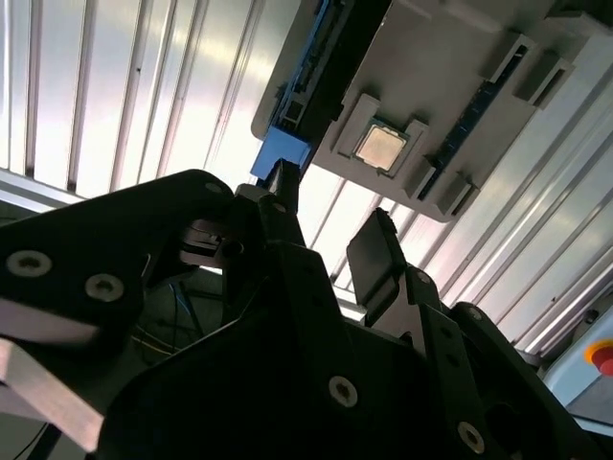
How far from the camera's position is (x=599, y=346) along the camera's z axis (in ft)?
1.30

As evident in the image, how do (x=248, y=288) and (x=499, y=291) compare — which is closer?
(x=248, y=288)

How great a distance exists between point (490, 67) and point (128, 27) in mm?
285

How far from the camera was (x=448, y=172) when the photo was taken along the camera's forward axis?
33.9 cm

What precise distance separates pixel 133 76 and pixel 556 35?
1.108ft

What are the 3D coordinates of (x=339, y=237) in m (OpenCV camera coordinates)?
(0.035, 0.009, 0.388)

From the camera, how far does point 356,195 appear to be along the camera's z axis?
36.5 cm

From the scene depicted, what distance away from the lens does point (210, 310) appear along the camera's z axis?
4.926 feet

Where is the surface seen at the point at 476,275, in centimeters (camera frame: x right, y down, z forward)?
(18.5, 5.1, 40.7)

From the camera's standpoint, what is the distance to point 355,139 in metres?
0.32

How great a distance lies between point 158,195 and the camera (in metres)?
0.09

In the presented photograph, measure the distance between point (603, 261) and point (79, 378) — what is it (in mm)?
482

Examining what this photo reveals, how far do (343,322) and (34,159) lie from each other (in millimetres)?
396

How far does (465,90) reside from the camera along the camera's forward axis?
30.6cm

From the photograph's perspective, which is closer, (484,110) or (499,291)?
(484,110)

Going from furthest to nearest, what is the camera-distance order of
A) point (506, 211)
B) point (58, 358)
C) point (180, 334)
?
point (180, 334) → point (506, 211) → point (58, 358)

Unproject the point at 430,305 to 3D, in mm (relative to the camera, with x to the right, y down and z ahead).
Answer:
(36, 22, 109)

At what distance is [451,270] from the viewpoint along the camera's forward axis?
1.330ft

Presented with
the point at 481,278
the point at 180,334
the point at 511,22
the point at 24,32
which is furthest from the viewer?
the point at 180,334

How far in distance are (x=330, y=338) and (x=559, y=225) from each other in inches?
15.40

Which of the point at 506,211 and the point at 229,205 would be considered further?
the point at 506,211

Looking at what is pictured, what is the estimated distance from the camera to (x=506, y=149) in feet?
1.10

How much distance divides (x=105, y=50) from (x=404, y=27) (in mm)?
239
